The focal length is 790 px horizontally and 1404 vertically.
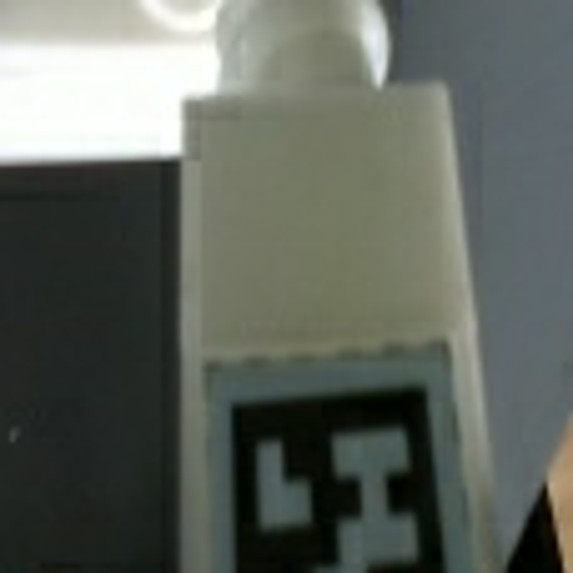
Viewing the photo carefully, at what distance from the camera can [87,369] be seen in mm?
333

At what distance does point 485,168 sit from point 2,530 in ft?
0.811

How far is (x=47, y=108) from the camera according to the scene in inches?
8.55

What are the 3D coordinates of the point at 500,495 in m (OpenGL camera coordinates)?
(0.116, -0.064, -0.433)

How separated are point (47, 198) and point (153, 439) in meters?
0.104

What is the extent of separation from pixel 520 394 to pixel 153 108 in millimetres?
228

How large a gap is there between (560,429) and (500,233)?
112mm

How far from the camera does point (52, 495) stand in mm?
377

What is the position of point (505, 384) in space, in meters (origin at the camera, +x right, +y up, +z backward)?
(0.104, -0.026, -0.379)

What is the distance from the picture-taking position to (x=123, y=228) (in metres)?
0.292

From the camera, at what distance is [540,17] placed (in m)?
0.267

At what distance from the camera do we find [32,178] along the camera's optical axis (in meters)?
0.275

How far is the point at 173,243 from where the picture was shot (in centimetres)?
30.1

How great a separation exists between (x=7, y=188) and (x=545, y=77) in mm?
190

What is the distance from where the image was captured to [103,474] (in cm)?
37.5

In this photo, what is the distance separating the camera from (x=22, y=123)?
0.218 meters

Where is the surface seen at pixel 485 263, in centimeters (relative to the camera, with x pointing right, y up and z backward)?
(8.3, 0.5, -33.0)
